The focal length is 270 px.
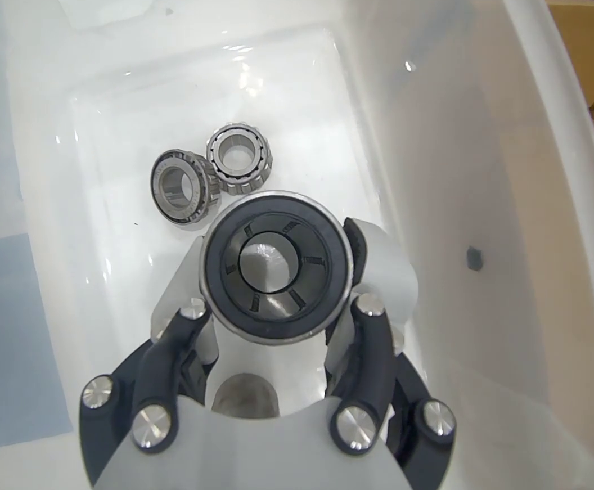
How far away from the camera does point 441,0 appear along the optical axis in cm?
9.2

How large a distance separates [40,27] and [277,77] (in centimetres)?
15.9

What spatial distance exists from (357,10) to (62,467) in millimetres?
312

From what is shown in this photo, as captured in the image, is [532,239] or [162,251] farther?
[162,251]

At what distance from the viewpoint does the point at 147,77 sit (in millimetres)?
149

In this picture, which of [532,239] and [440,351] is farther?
[440,351]

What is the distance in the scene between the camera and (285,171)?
0.157m

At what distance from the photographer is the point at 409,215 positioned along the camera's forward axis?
14.8cm

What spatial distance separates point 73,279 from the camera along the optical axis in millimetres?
140

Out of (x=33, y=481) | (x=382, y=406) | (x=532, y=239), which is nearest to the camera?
(x=382, y=406)

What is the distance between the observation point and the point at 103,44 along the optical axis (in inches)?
5.75

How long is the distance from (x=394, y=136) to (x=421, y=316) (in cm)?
10.0

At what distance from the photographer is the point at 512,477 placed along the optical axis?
0.373ft

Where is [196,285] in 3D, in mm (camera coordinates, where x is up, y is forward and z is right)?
(-14, 92, -36)

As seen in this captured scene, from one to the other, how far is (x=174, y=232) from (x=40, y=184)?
0.087 m

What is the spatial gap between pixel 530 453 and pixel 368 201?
0.431 ft

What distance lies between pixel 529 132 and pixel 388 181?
0.082 metres

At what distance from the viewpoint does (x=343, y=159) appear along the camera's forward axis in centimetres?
16.1

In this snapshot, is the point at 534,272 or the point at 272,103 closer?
the point at 534,272

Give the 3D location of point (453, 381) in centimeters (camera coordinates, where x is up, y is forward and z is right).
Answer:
(-7.0, 14.2, 7.9)

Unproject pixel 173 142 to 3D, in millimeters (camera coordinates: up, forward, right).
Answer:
(61, 150, -74)

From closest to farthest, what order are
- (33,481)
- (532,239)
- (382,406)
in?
(382,406)
(532,239)
(33,481)

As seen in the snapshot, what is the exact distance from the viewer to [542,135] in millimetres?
75
